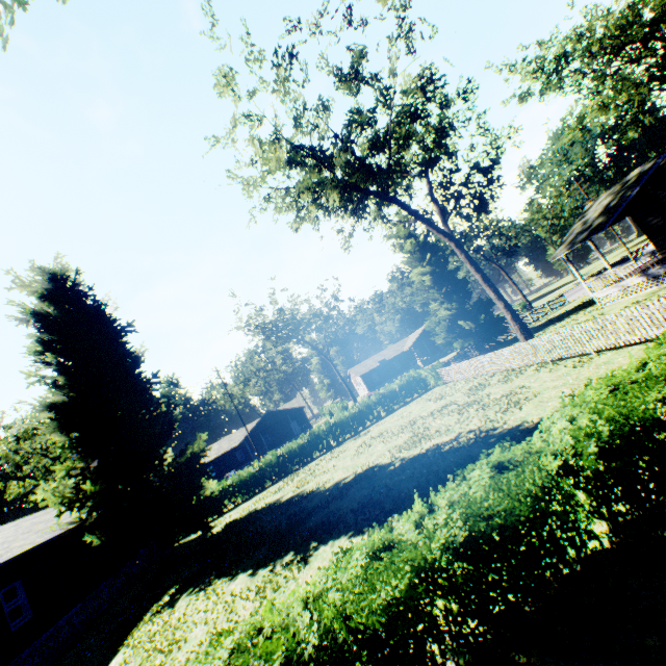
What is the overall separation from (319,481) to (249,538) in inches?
192

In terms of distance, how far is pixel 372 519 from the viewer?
9.97m

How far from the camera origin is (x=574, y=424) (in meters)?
4.55

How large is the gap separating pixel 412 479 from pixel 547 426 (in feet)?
23.4

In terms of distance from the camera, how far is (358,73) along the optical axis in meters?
15.7

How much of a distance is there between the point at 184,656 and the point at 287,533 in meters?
5.16

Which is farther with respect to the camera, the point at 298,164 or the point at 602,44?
the point at 602,44

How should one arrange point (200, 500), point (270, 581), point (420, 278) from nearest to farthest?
point (270, 581), point (200, 500), point (420, 278)

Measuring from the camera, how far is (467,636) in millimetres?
3869

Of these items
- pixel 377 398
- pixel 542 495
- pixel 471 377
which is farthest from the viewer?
pixel 377 398

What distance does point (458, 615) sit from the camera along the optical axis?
3809 millimetres

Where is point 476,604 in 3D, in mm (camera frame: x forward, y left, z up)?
(3891, -1672, -3167)

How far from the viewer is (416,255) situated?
3278 cm

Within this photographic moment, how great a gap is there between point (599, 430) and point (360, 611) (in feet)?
12.3

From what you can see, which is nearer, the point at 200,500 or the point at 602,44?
the point at 200,500

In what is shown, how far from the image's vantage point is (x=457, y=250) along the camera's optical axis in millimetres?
20156

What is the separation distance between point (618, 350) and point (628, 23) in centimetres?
3321

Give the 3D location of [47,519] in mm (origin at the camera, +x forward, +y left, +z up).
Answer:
(19375, 16620, -10868)

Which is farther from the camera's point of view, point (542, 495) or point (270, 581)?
point (270, 581)

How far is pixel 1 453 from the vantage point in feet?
126

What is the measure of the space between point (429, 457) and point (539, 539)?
28.9 feet

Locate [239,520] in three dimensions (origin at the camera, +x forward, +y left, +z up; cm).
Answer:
(2028, 567, -1144)

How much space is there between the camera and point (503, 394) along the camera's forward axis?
1525 cm
